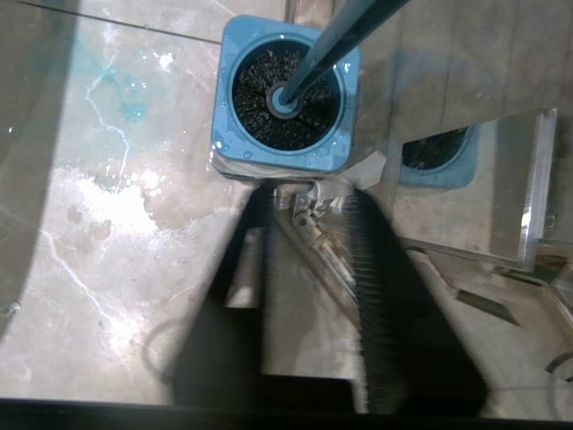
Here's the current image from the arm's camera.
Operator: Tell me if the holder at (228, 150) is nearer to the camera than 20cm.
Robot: no
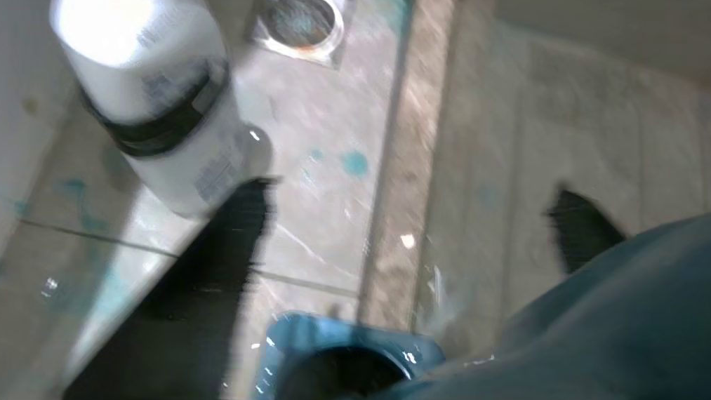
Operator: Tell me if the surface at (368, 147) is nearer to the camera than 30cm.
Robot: no
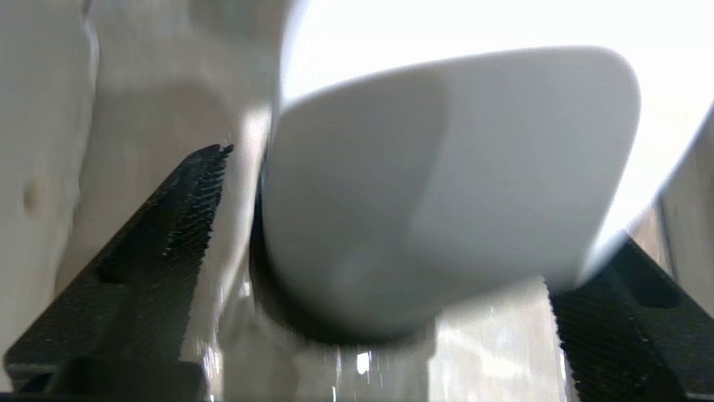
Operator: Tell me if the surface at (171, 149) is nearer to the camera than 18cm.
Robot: no
